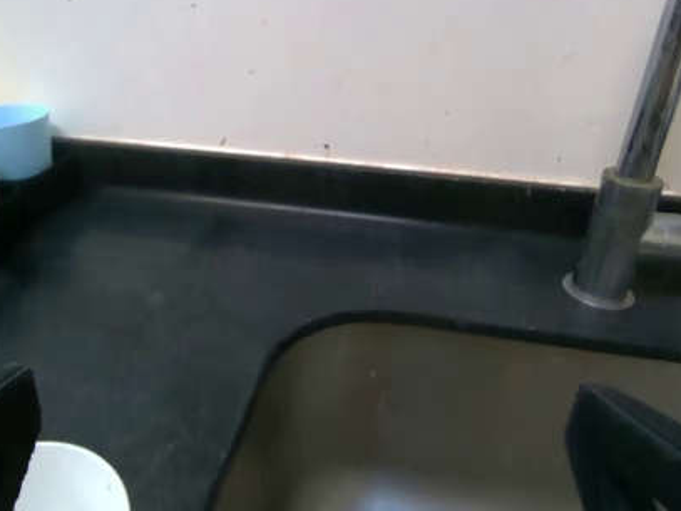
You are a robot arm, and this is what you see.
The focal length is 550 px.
(1) Estimate the left/right move needed to align the gripper with the white cup at (77, 476).
Solution: Left 75 mm.
(2) Forward gap along the gripper's pointing direction between gripper tips and the white cup at (77, 476)?
Solution: 40 mm.
(3) In the camera's picture, would you move the gripper up or down to point at the white cup at (77, 476)?
Solution: Down.
